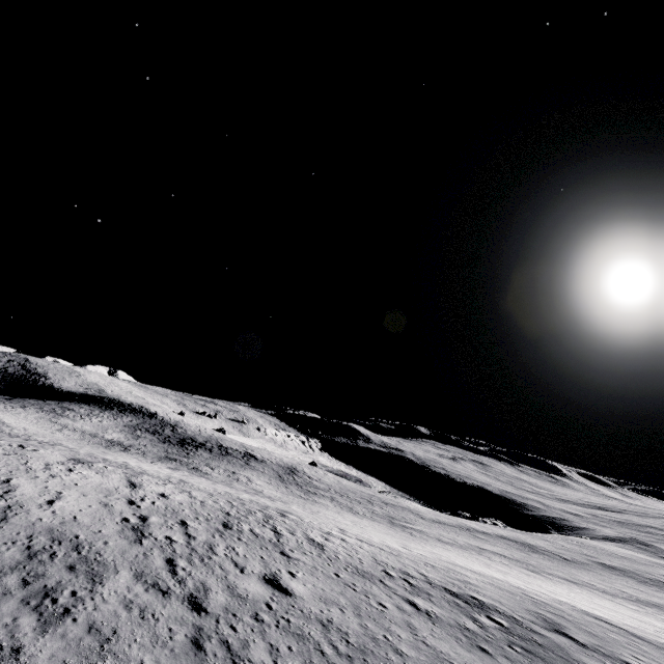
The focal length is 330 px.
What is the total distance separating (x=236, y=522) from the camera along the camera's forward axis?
671 inches

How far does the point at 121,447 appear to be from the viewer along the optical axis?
50344 millimetres

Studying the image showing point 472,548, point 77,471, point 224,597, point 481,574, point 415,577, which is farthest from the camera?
point 472,548

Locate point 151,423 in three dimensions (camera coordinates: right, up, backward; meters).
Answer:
(-40.26, -20.53, -74.25)

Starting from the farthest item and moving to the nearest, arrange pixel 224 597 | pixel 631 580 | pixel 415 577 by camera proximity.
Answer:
1. pixel 631 580
2. pixel 415 577
3. pixel 224 597

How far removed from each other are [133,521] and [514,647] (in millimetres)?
15040

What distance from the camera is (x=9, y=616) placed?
7.52 metres

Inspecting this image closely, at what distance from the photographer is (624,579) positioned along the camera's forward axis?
128 ft

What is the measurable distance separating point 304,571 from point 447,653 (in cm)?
565

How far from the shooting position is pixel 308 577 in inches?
508

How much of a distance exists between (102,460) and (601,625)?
3284cm

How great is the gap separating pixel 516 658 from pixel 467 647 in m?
1.72

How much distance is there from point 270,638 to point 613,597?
3654cm

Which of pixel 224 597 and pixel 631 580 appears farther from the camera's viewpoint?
pixel 631 580

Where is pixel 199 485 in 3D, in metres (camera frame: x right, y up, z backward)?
(-10.42, -12.06, -26.16)

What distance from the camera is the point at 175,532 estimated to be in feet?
45.0

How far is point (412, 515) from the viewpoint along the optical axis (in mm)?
49438

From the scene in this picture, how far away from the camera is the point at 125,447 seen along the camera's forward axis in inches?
2002

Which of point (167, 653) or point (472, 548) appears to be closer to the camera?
point (167, 653)

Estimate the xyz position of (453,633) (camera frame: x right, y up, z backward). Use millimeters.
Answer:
(4211, -10411, -11469)

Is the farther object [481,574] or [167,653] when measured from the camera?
[481,574]

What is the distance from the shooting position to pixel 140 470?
25141 mm

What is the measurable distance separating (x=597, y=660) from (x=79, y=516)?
2020 centimetres
